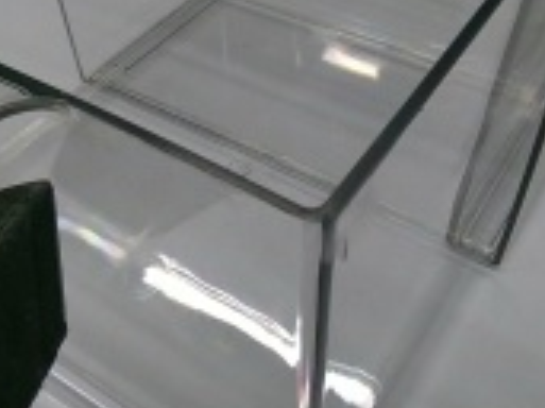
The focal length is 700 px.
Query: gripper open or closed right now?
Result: Can't tell from this view
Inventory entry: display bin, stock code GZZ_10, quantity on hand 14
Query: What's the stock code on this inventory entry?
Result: The stock code is GZZ_10.
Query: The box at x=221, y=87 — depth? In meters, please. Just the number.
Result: 0.246
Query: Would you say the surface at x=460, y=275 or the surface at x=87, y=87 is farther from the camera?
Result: surface at x=87, y=87
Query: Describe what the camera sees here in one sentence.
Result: A clear, open-topped container sits on a grey surface with bright light reflections on it, with another clear piece at the right and a dark block-like shape at the left edge.
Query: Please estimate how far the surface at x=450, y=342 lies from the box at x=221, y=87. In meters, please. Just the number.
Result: 0.121
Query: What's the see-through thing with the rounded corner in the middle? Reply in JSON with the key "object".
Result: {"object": "clear plastic container"}
